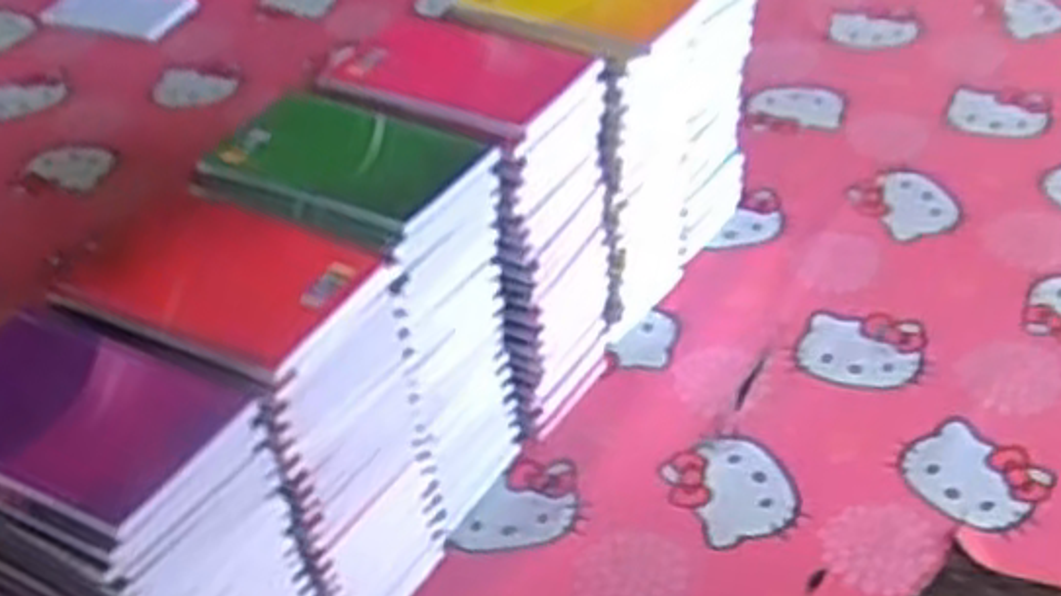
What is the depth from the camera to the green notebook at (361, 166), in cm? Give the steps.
Edge pixels: (197, 175), (490, 152)
True size parallel to the image plane ≈ 14.6 cm
Size in pixels = √((490 - 197)² + (175 - 152)²) = 294 px
Focal length ≈ 1290 px
Distance from the camera = focal length × true size / size in pixels = 1290 × 14.6 / 294 = 64.1 cm
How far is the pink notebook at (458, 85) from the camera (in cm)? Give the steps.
Edge pixels: (337, 53), (567, 112)
True size parallel to the image plane ≈ 12.7 cm
Size in pixels = √((567 - 337)² + (112 - 53)²) = 237 px
Distance from the camera = focal length × true size / size in pixels = 1290 × 12.7 / 237 = 69.1 cm
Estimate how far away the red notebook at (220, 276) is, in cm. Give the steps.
Edge pixels: (51, 296), (389, 272)
True size parallel to the image plane ≈ 14.9 cm
Size in pixels = √((389 - 51)² + (296 - 272)²) = 339 px
Distance from the camera = focal length × true size / size in pixels = 1290 × 14.9 / 339 = 56.7 cm
